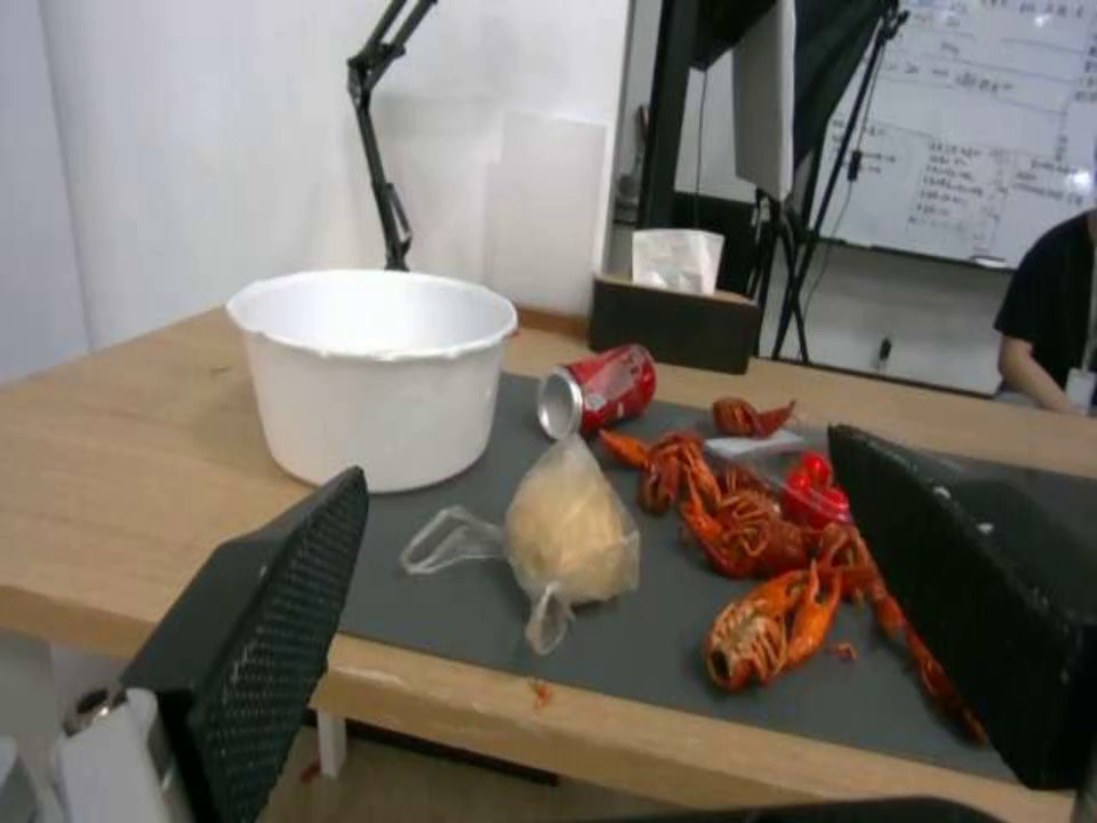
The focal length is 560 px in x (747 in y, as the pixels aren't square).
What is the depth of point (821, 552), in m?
0.40
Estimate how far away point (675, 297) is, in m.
0.77
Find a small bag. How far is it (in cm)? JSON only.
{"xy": [571, 530], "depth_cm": 32.5}
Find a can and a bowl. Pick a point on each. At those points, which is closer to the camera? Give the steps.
Can: at (600, 390), depth ≈ 54.1 cm
Bowl: at (373, 372), depth ≈ 37.7 cm
Comparison: 37.7 < 54.1
Closer to the camera: bowl
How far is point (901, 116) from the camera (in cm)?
238.5
